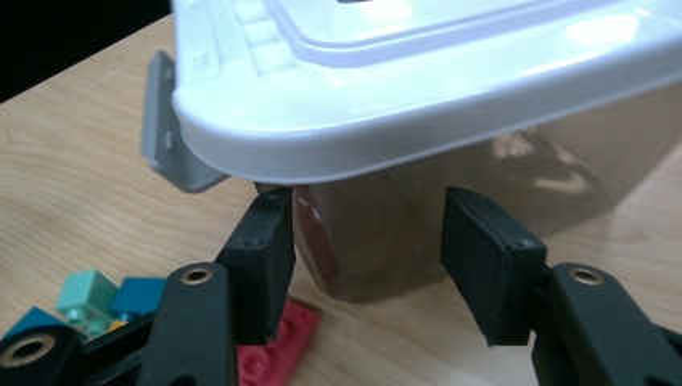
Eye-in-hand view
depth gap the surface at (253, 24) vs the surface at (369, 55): 0.031 m
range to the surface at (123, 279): 0.211 m
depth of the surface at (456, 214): 0.091 m
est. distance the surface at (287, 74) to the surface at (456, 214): 0.056 m
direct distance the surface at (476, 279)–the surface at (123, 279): 0.211 m
